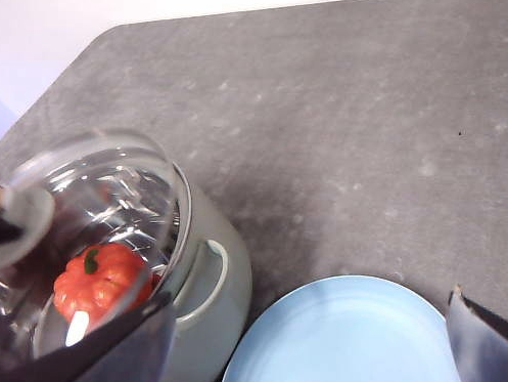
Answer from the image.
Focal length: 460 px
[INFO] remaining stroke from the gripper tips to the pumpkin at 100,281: 8.7in.
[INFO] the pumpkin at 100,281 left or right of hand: Left.
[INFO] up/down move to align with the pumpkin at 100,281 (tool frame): 4.6in down.
